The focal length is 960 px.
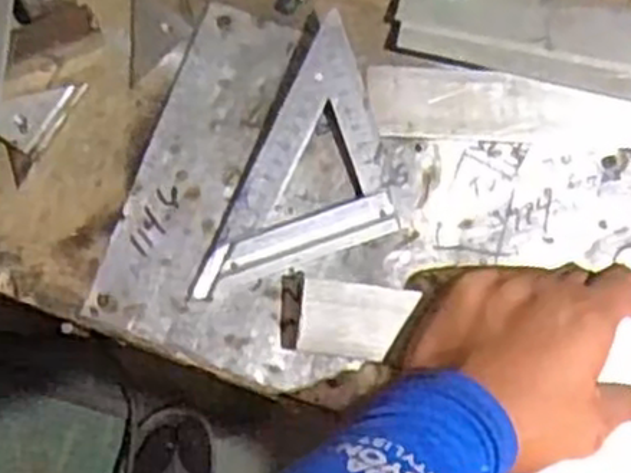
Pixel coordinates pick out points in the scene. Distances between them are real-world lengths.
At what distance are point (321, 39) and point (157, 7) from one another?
0.319 ft

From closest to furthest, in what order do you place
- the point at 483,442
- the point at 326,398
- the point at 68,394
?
the point at 483,442 → the point at 326,398 → the point at 68,394

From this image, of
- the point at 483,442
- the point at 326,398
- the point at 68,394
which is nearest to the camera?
the point at 483,442

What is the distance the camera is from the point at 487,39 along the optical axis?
1.723 ft

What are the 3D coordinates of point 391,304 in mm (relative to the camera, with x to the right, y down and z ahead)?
(40, 35, 499)

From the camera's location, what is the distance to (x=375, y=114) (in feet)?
1.72

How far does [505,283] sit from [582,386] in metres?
0.06

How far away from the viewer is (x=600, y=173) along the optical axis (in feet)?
1.74

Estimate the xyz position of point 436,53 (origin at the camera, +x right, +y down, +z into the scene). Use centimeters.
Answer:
(6.6, -10.0, 52.9)

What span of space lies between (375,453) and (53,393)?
38.11 inches

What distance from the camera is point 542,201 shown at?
528 mm

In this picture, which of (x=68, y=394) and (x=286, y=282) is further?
(x=68, y=394)

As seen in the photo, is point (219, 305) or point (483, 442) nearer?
point (483, 442)

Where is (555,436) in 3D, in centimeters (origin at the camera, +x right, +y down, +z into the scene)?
(11.1, 9.2, 43.9)

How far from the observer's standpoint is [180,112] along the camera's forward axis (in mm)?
537

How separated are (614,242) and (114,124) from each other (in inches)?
11.20

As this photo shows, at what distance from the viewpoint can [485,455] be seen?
16.54 inches

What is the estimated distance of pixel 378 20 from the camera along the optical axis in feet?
1.77

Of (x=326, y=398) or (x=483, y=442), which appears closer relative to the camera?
(x=483, y=442)

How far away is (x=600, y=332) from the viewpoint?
1.482 ft

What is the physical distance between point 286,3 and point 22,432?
914 mm

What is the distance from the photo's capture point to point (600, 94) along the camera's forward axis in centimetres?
53.0

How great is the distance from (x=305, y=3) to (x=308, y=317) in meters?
0.18
